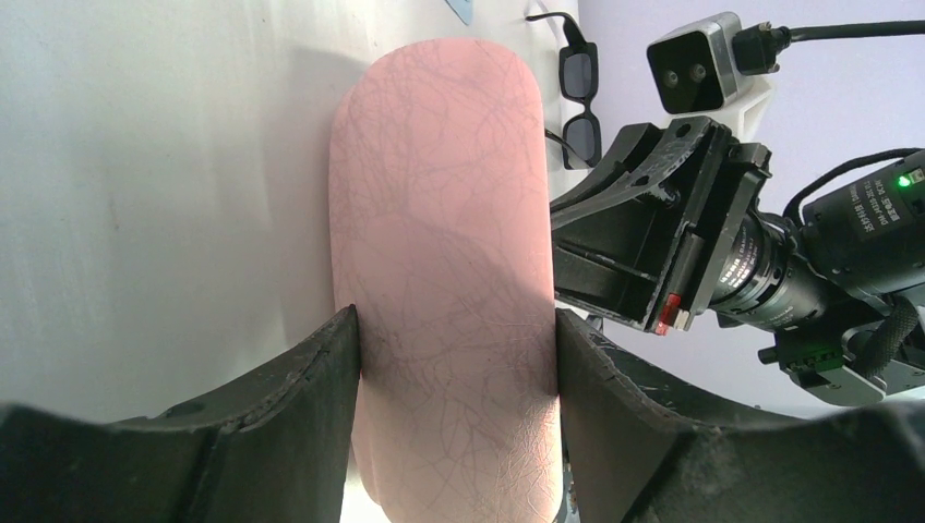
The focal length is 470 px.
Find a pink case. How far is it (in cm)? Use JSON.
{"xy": [441, 251], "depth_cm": 12.7}
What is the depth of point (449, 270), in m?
0.127
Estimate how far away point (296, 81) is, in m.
0.157
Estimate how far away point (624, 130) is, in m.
0.253
